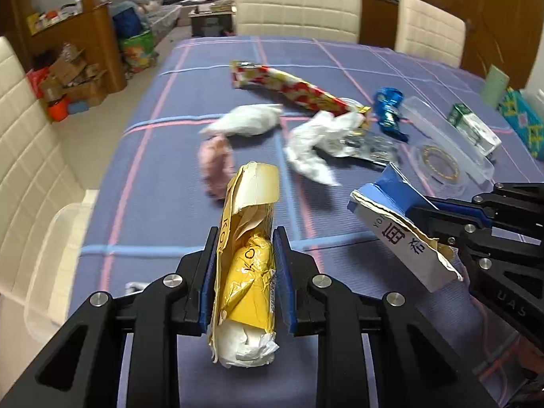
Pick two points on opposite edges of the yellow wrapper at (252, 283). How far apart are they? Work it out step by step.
Actual span: about 1.8 cm
Endpoints: (225, 283), (271, 283)
Span in the image = 271 - 225 = 46 px
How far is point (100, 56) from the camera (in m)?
1.700
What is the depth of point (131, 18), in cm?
197.5
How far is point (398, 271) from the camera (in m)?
0.156
